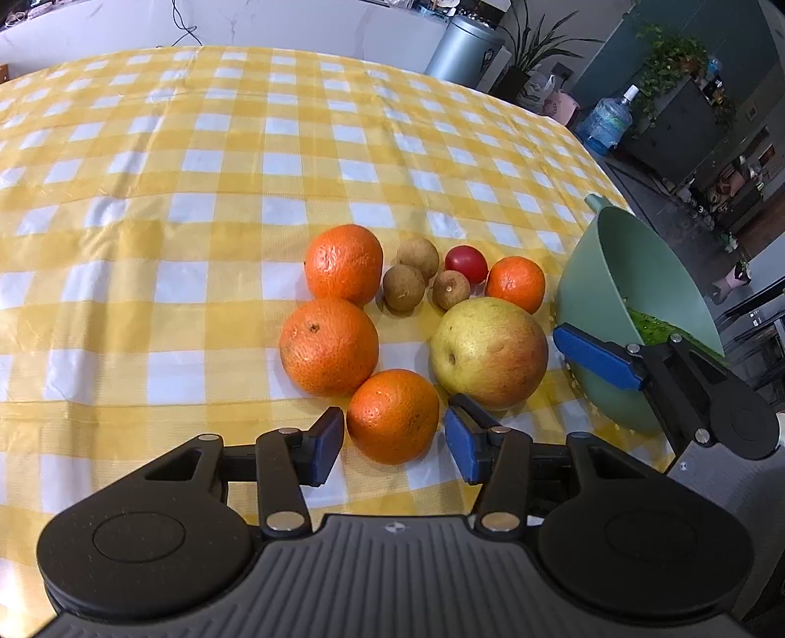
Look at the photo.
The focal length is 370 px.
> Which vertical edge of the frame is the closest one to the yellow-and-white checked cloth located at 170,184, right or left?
left
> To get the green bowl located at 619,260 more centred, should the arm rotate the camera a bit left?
no
